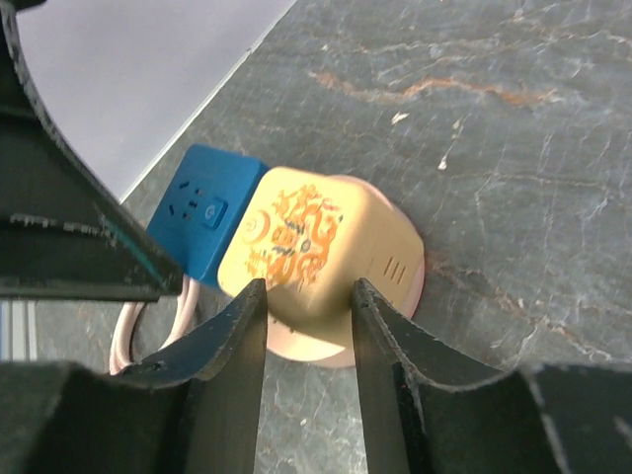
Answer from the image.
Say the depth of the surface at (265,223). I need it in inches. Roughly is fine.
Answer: 6 in
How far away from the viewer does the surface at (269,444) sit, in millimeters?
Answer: 232 mm
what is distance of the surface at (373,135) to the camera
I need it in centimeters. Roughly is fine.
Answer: 27 cm
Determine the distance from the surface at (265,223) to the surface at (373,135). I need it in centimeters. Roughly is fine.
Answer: 13 cm
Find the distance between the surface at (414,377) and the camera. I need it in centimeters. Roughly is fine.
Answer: 6 cm
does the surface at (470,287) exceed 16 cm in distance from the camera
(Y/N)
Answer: Y
